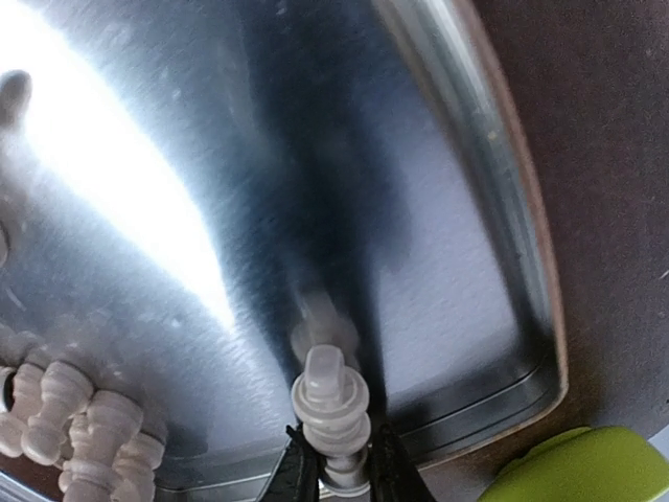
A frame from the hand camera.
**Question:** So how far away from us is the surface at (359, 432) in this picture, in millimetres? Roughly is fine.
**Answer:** ~72 mm

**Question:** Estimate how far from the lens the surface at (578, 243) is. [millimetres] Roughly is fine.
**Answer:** ~70 mm

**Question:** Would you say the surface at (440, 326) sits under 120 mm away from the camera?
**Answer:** yes

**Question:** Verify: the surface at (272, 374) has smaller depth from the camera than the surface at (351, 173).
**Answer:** no

